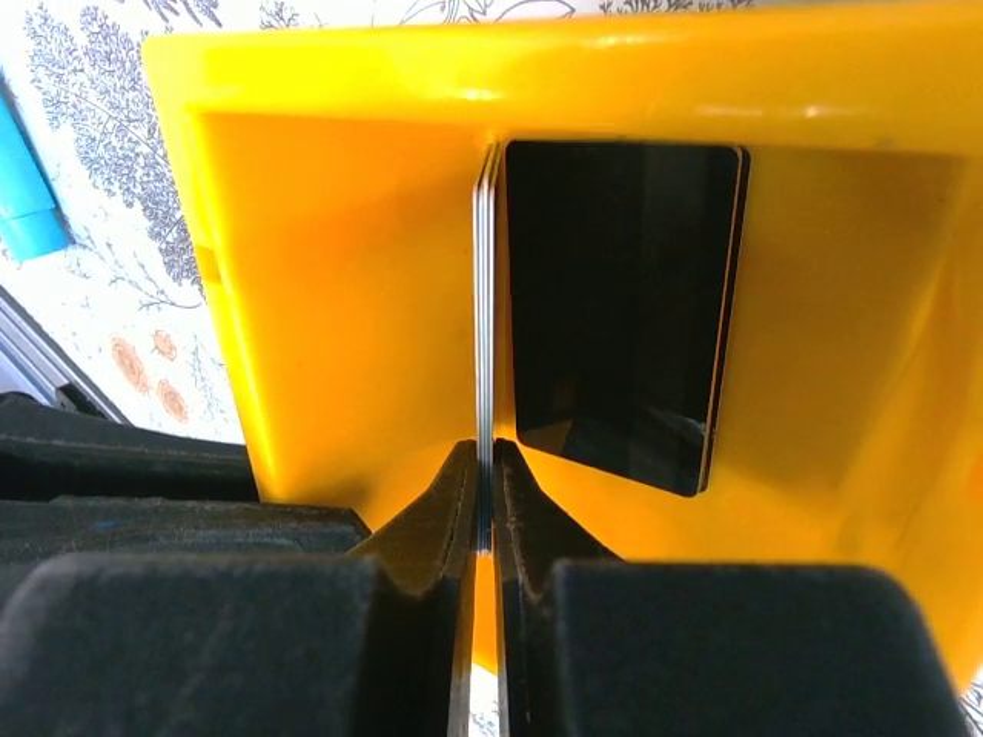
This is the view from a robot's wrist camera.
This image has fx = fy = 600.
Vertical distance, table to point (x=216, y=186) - 7.1 cm
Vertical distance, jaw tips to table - 2.7 cm
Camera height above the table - 12.4 cm
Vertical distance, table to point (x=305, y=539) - 7.3 cm
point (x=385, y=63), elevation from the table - 7.1 cm
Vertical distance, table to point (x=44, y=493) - 10.1 cm
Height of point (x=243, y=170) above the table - 6.7 cm
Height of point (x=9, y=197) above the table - 2.1 cm
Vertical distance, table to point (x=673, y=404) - 0.0 cm
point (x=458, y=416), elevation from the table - 1.9 cm
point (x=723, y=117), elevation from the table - 7.1 cm
